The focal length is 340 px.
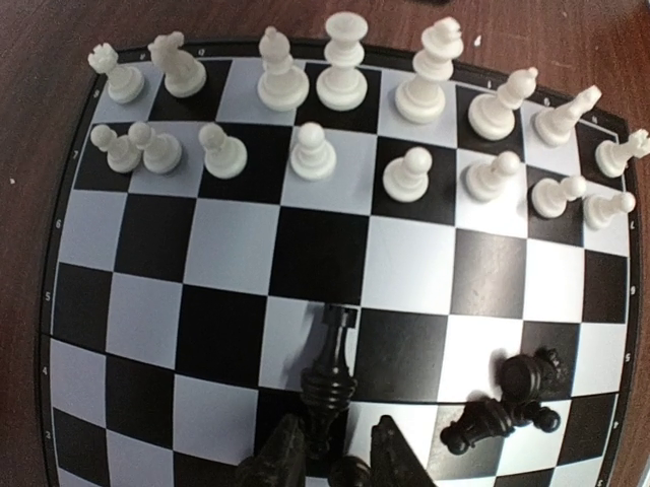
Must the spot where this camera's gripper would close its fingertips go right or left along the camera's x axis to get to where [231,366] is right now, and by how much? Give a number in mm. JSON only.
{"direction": "left", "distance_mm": 37}

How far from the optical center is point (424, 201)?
119mm

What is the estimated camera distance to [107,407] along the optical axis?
0.348 feet

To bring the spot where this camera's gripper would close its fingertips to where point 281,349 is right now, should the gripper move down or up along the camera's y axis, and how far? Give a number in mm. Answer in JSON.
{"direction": "up", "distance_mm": 21}

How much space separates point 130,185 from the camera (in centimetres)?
11.8

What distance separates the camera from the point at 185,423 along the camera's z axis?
0.107 meters

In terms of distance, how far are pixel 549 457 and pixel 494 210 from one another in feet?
0.354

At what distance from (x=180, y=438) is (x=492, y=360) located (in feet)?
0.391

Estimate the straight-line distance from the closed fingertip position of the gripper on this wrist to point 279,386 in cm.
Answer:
2.7

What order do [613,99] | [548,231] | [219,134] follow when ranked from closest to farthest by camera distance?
[219,134], [548,231], [613,99]

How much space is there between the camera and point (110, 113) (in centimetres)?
12.2

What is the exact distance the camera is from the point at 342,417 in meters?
0.109

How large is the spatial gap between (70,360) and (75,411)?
0.022m

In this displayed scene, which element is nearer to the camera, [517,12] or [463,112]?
[463,112]

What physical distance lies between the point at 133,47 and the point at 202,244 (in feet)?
0.358

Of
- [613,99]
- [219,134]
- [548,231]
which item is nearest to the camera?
[219,134]

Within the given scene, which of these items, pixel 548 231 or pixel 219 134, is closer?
pixel 219 134

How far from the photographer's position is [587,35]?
0.157 meters

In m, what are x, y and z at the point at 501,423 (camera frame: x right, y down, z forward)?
(0.056, 0.057, 0.096)

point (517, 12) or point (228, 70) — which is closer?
point (228, 70)

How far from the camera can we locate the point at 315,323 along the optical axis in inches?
4.45

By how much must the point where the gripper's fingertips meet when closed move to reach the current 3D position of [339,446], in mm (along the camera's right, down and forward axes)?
(1, 15, 14)

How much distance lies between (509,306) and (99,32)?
26.4cm

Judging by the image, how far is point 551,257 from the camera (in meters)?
0.119

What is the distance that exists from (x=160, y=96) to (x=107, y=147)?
1.42 inches

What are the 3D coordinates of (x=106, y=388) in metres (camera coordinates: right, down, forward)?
(-0.090, 0.053, 0.107)

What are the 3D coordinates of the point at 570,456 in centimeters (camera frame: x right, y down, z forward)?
(10.4, 8.9, 10.8)
